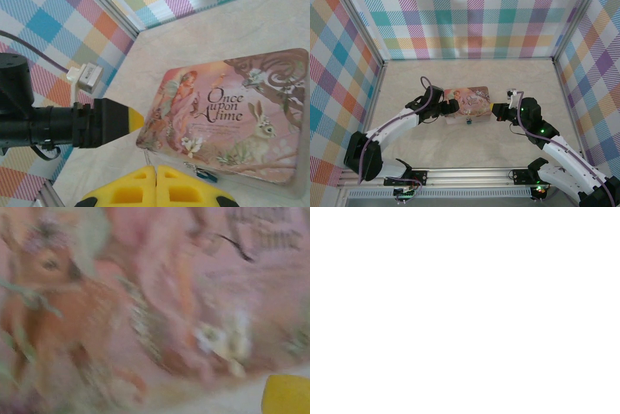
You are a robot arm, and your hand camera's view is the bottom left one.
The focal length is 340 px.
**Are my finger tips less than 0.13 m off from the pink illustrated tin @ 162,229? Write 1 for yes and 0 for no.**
1

